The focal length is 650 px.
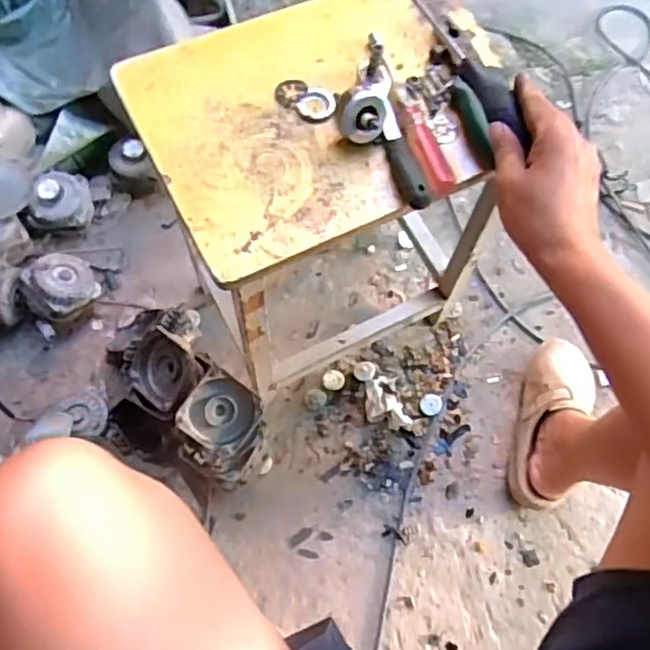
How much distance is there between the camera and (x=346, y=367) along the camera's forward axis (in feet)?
3.067

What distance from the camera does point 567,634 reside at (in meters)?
0.468

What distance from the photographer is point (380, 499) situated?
2.834ft

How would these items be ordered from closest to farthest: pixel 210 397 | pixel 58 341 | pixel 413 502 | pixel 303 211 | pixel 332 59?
pixel 303 211, pixel 332 59, pixel 210 397, pixel 413 502, pixel 58 341

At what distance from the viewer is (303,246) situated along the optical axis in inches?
20.93

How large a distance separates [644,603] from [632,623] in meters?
0.015

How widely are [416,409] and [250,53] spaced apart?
526 mm

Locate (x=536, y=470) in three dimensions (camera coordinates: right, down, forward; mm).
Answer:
(274, 189, 824)

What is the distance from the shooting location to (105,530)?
40.8 cm

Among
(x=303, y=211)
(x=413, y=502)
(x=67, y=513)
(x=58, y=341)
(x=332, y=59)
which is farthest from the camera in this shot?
(x=58, y=341)

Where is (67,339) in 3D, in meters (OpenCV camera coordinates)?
(-0.369, 0.022, 0.957)

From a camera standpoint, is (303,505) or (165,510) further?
(303,505)

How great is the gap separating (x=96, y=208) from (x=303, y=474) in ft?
1.709

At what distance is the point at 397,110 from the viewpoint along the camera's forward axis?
56.6 centimetres

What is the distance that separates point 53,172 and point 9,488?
70.1 centimetres

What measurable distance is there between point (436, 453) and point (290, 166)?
0.497 metres

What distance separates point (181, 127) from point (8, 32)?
62.3 cm

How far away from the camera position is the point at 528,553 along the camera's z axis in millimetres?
847

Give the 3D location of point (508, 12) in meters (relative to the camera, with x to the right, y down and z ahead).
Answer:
(0.345, -0.586, 1.219)

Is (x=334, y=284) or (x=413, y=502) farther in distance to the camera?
(x=334, y=284)

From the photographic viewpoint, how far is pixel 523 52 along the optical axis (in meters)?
1.188

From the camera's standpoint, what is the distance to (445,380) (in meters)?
0.936

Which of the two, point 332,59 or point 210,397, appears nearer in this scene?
point 332,59
